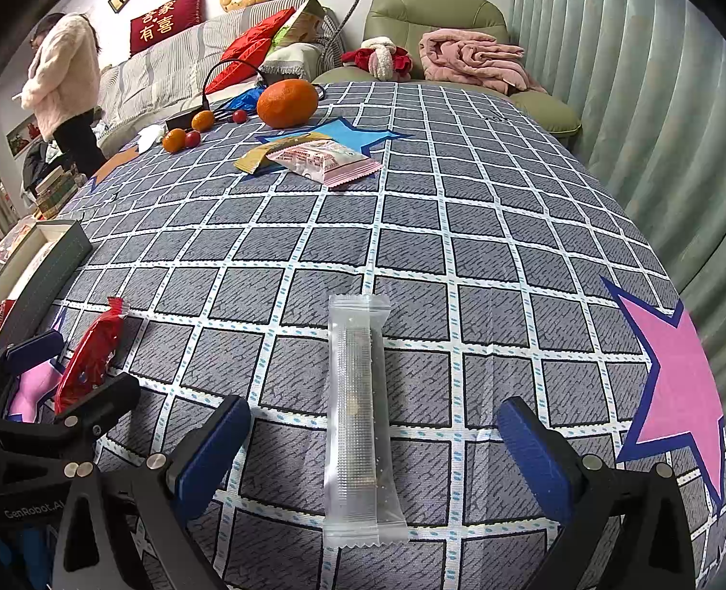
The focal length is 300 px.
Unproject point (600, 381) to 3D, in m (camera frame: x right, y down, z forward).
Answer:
(0.116, 0.040, 0.106)

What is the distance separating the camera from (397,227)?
0.571 feet

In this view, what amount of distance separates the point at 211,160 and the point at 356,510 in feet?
1.084

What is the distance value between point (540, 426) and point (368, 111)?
0.391m

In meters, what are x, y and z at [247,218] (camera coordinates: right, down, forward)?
(-0.079, -0.053, 0.189)

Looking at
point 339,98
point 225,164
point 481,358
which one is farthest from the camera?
point 339,98

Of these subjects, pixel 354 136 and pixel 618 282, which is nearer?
pixel 618 282

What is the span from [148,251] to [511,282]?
24.0cm

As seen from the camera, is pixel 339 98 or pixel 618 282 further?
pixel 339 98

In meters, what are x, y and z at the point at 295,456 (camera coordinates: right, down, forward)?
(-0.025, 0.059, 0.095)

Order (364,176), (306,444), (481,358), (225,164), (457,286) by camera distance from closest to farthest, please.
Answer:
(306,444)
(481,358)
(457,286)
(364,176)
(225,164)

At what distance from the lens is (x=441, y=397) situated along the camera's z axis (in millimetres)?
109

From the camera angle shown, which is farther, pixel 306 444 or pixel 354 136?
pixel 354 136

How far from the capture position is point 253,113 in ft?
1.200

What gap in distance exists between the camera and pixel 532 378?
111 millimetres

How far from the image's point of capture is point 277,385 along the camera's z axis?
114 millimetres

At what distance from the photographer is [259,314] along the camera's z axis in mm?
137

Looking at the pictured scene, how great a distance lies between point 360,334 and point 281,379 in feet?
0.128

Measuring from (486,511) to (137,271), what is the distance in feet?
0.779

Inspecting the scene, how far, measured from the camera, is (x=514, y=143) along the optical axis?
284 mm

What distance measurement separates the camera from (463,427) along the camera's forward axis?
3.96 inches

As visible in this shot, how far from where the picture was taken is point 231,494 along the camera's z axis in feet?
0.275

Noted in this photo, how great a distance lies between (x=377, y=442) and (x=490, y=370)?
56 mm
